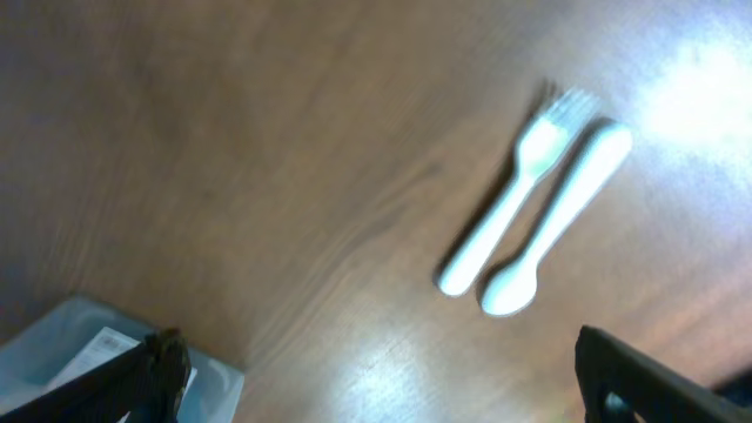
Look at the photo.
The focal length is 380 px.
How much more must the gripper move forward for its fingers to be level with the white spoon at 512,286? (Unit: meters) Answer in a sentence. In the gripper's forward direction, the gap from the tips to the white spoon at 512,286 measures 0.156 meters.
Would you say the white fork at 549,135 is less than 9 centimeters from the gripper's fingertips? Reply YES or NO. NO
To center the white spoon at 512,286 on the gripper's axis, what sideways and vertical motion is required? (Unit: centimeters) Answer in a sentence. The alignment correction needed for the white spoon at 512,286 in the gripper's own frame is 10.0 centimeters to the right and 9.3 centimeters down.
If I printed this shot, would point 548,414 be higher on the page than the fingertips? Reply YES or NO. NO.
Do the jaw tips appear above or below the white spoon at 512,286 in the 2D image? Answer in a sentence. The jaw tips appear below the white spoon at 512,286 in the 2D image.
